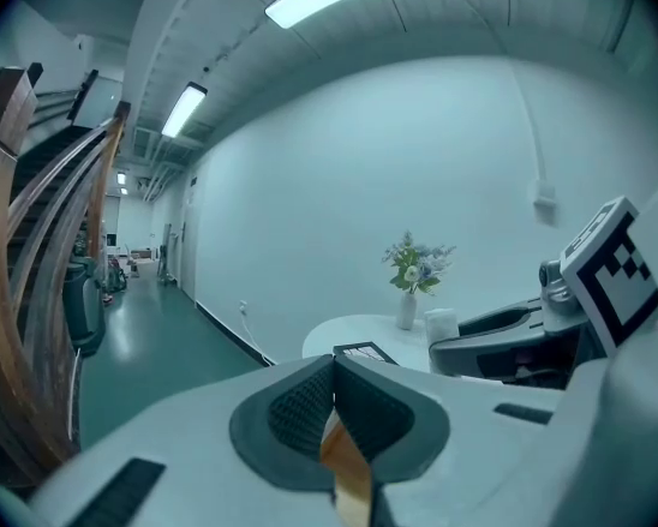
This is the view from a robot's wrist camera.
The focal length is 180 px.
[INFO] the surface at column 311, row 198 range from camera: 101.6cm
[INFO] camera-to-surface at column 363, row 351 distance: 40.3cm
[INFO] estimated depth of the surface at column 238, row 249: 142.8cm
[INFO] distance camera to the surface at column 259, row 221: 127.2cm
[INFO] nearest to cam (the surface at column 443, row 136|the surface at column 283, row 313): the surface at column 443, row 136
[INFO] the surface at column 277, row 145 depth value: 121.0cm
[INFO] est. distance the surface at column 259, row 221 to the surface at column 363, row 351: 117.3cm
